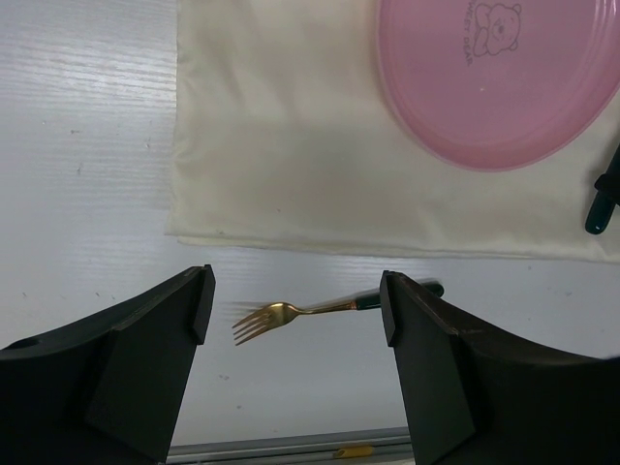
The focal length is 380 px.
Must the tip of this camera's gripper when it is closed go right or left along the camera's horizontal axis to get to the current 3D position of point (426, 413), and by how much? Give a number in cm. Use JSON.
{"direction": "right", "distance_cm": 3.7}

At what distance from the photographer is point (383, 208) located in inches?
11.95

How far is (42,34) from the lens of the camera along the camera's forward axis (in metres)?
0.229

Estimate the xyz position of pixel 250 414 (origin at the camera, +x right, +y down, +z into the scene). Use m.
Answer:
(-0.058, 0.175, 0.371)

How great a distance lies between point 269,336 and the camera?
340 mm

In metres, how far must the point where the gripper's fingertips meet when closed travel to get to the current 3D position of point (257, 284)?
0.175

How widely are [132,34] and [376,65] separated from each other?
6.32 inches

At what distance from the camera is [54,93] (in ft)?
0.794

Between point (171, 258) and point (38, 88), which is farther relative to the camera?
point (171, 258)

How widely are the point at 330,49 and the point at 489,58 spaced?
11.9 cm

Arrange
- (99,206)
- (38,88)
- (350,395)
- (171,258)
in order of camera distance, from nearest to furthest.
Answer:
(38,88) < (99,206) < (171,258) < (350,395)

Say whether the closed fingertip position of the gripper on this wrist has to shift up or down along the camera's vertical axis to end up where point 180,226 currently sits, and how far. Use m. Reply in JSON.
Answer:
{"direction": "up", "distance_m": 0.024}

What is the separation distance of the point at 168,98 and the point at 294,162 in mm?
96

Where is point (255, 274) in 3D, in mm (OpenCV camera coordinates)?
(-45, 32, 314)

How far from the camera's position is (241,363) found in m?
0.346

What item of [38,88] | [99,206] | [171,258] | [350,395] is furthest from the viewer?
[350,395]

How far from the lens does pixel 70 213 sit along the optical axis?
271mm

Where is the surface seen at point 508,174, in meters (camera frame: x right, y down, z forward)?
(0.164, -0.051, 0.314)

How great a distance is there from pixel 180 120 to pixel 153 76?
32 mm

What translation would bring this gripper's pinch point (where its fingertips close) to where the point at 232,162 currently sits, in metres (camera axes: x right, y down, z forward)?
(-0.049, -0.069, 0.121)

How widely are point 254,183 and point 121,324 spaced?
0.198m

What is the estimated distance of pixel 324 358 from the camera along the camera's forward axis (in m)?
0.360

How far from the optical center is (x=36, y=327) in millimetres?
299

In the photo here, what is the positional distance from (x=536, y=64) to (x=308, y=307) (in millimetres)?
263

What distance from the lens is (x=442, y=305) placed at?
0.105 m

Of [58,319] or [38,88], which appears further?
[58,319]

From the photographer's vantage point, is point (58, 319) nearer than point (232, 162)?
No
